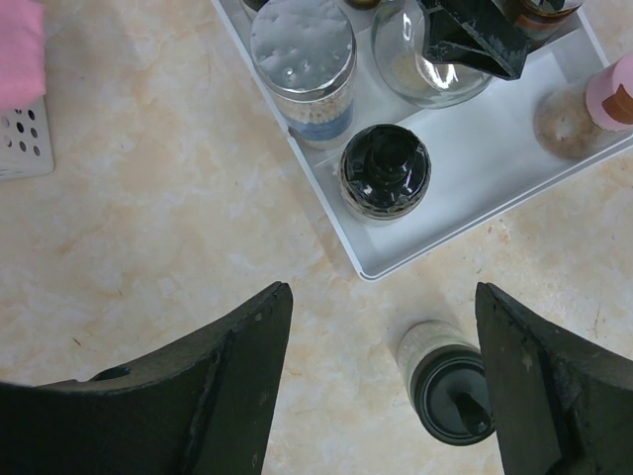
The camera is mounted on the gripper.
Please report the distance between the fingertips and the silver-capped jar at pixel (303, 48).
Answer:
Approximately 151 millimetres
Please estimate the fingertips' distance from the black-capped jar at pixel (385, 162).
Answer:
Approximately 132 millimetres
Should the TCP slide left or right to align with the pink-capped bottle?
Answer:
Right
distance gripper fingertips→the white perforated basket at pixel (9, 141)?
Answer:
Approximately 336 millimetres
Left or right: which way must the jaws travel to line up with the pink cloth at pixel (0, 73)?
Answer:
Left
